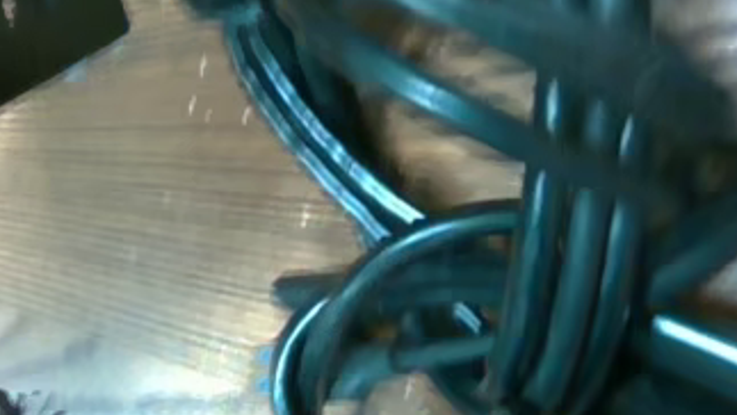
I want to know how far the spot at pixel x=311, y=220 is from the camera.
about 0.164 metres

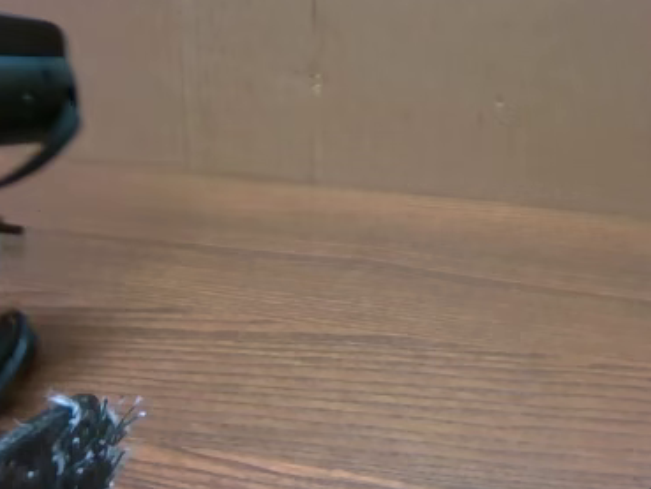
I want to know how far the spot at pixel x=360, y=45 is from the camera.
about 0.573 metres

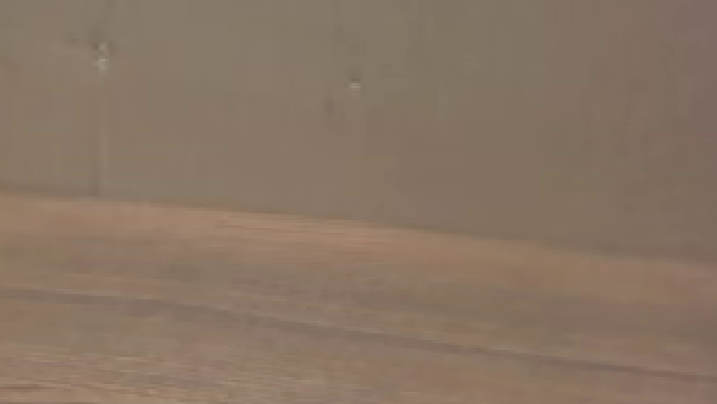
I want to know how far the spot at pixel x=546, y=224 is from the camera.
about 0.647 metres

